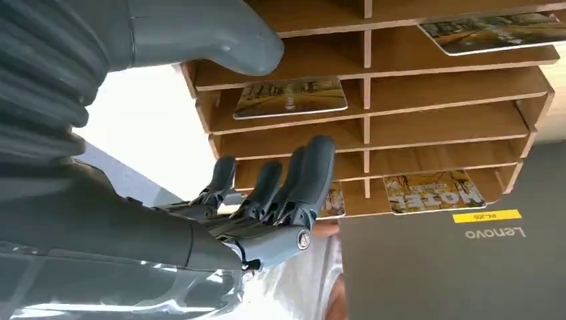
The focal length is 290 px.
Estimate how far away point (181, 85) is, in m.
0.284
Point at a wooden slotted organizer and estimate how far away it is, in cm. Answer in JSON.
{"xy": [460, 113], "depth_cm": 18.8}
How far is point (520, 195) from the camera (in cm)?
35.2
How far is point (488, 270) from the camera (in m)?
0.307
